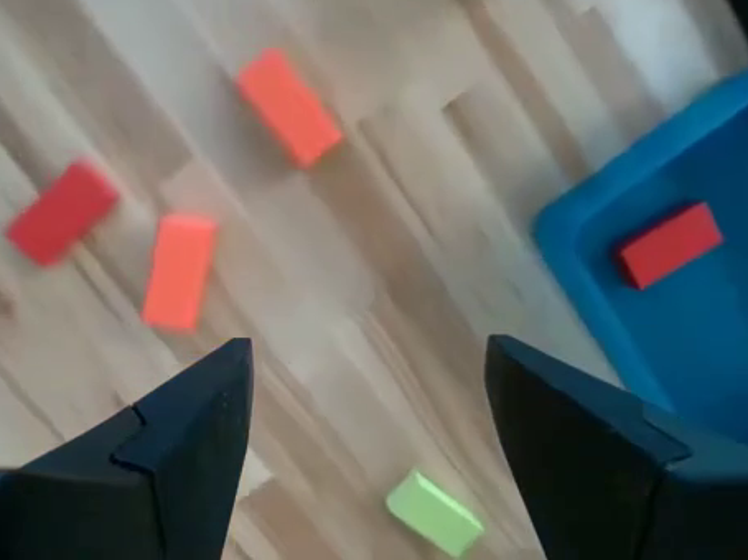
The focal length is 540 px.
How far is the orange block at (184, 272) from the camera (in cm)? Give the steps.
Real size ≈ 2.9 cm
Endpoints: (154, 267), (206, 276)
Size in the image = √((206 − 154)² + (276 − 267)²) = 53 px
Distance from the camera = focal length × real size ÷ size in the image = 540 × 2.9 ÷ 53 = 29.5 cm
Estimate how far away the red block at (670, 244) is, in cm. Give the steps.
Real size ≈ 6.4 cm
Endpoints: (625, 271), (713, 219)
Size in the image = √((713 − 625)² + (271 − 219)²) = 102 px
Distance from the camera = focal length × real size ÷ size in the image = 540 × 6.4 ÷ 102 = 33.9 cm
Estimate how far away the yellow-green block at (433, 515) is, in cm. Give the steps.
Real size ≈ 3.4 cm
Endpoints: (420, 533), (450, 496)
Size in the image = √((450 − 420)² + (533 − 496)²) = 48 px
Distance from the camera = focal length × real size ÷ size in the image = 540 × 3.4 ÷ 48 = 38.2 cm
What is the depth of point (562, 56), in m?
0.328
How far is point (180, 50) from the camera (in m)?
0.308
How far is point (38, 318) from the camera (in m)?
0.326
